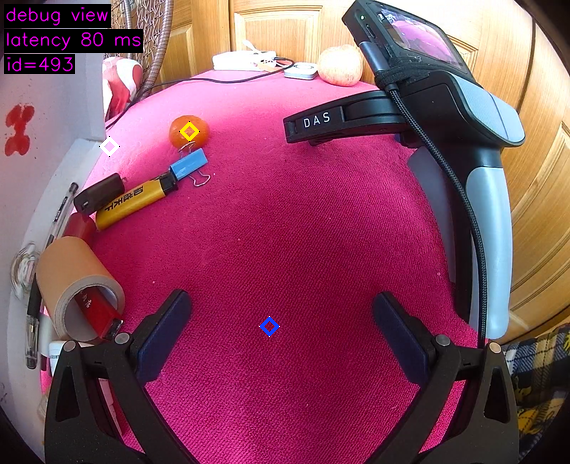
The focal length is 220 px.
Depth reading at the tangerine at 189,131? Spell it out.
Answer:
seven inches
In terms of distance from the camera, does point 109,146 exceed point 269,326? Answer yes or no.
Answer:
yes
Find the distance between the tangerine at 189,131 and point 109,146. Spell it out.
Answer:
seven inches
